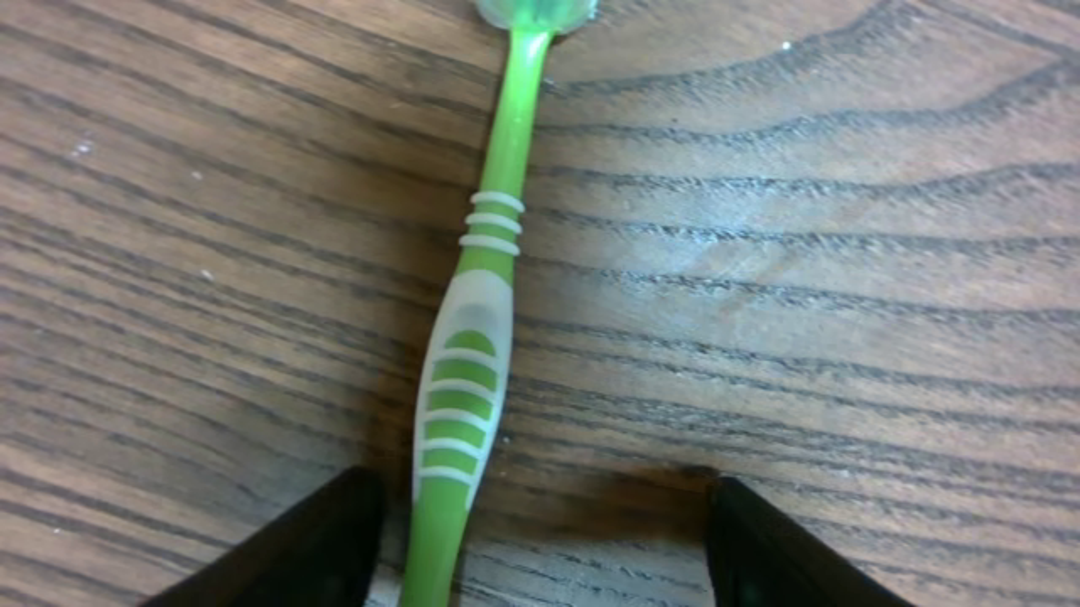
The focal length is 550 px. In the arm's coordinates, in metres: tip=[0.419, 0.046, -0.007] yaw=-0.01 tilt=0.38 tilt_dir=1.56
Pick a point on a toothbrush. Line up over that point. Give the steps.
Toothbrush: pixel (466, 363)
Spot straight below the gripper: (535, 496)
Gap right in the picture ~ -0.010 m
Gap up in the picture ~ 0.025 m
Picture right, in the arm's axes = (cos(yaw), sin(yaw)) = (cos(-0.01), sin(-0.01)) = (1.000, -0.010)
Picture up, in the arm's axes = (-sin(yaw), cos(yaw)) = (0.010, 1.000)
Move = gap right * picture right + gap up * picture up = -0.010 * (1.000, -0.010) + 0.025 * (0.010, 1.000) = (-0.010, 0.025) m
Target = tip + move = (0.419, 0.046) + (-0.010, 0.025) = (0.409, 0.071) m
Distance to move = sqrt((-0.010)**2 + 0.025**2) = 0.027 m
Lined up already (within 0.02 m)? 0.027 >= 0.02, so no
